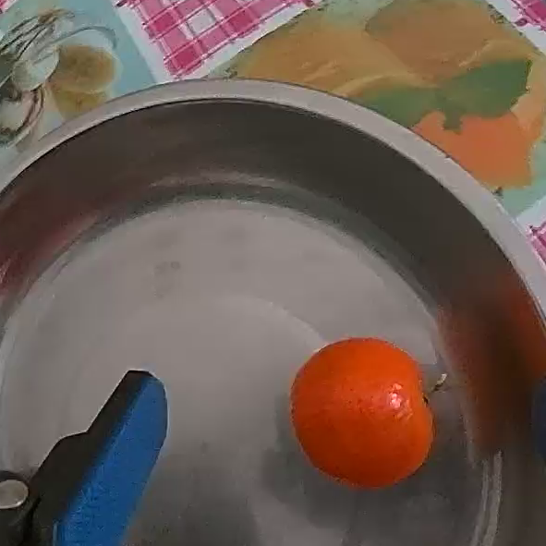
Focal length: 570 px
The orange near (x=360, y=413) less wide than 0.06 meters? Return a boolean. True
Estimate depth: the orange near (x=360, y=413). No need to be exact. ~13 centimeters.
